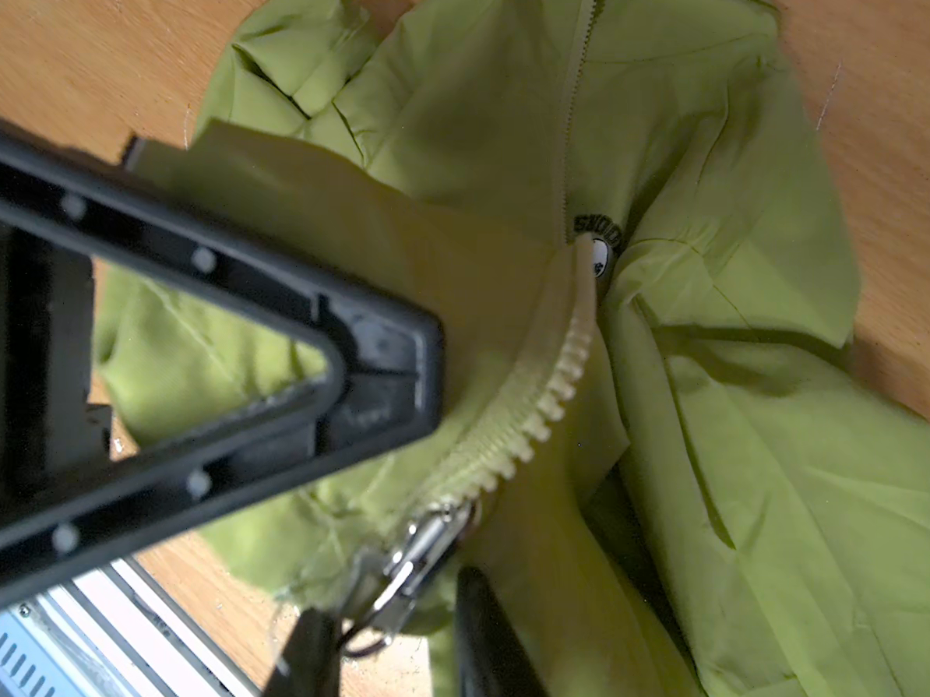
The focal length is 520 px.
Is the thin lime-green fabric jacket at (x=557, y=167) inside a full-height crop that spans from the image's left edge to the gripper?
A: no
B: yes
A
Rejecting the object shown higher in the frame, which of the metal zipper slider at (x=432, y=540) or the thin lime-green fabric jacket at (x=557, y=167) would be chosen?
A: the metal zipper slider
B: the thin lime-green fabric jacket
A
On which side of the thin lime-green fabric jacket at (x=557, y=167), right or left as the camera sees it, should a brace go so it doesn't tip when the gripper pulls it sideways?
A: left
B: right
A
